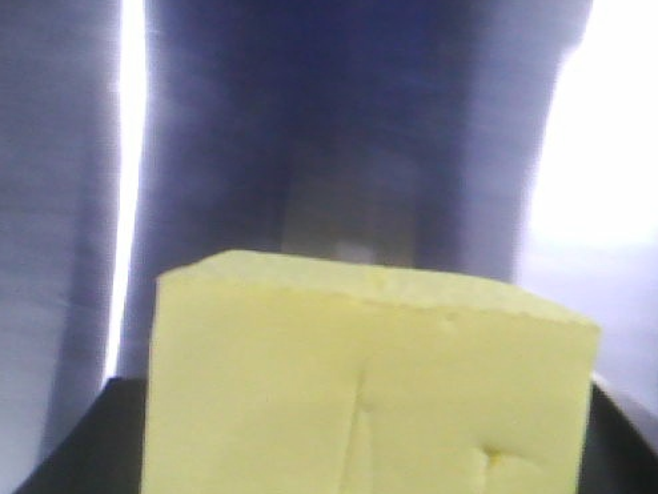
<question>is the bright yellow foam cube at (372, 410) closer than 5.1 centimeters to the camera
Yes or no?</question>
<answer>No.</answer>
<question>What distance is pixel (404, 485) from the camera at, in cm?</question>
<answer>Around 8.0 centimeters.</answer>
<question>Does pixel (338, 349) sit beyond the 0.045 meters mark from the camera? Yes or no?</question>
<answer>Yes.</answer>
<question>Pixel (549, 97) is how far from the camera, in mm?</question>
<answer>That's 218 millimeters.</answer>
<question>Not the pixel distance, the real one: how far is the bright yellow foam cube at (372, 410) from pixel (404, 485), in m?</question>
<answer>0.010 meters</answer>
